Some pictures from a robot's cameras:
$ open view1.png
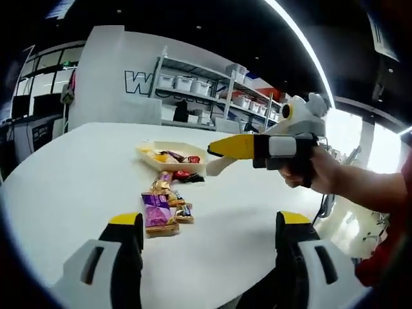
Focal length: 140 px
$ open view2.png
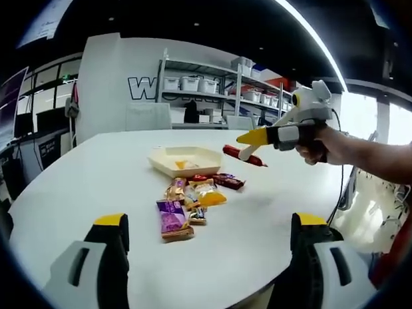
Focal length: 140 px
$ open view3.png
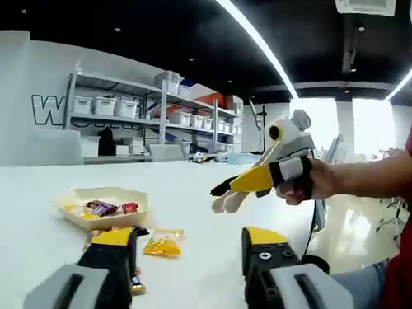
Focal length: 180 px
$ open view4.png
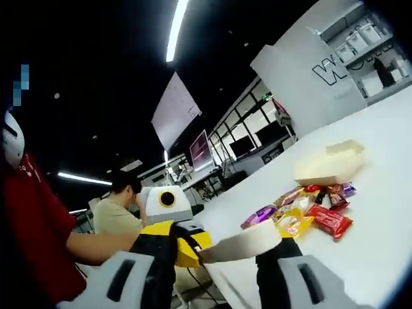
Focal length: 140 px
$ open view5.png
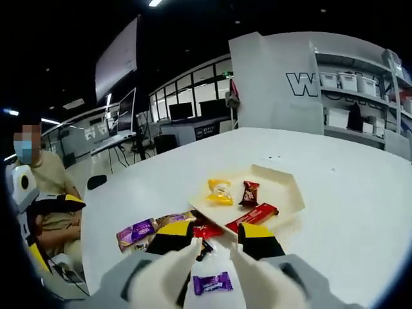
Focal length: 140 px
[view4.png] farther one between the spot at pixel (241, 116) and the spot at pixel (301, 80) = The spot at pixel (241, 116).
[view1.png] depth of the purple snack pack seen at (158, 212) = 0.16 metres.
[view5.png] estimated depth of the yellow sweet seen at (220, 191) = 0.26 metres.
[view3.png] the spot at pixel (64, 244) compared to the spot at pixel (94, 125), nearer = The spot at pixel (64, 244).
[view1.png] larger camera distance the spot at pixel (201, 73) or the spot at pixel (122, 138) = The spot at pixel (201, 73).
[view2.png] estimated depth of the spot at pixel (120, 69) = 1.92 metres.
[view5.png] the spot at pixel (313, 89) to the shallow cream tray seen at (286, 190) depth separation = 1.39 metres.
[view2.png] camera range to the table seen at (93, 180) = 0.26 metres.
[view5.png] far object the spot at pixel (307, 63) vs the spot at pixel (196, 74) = The spot at pixel (196, 74).
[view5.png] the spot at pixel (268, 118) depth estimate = 2.36 metres.
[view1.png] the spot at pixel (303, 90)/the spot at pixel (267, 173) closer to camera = The spot at pixel (267, 173).
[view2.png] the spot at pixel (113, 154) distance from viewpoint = 0.46 metres.
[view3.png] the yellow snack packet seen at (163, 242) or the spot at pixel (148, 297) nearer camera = The spot at pixel (148, 297).
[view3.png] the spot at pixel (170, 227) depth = 0.30 metres.
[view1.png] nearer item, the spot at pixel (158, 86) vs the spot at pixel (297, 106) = The spot at pixel (297, 106).
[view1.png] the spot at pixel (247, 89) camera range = 3.03 metres.
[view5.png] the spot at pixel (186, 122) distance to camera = 2.44 metres.
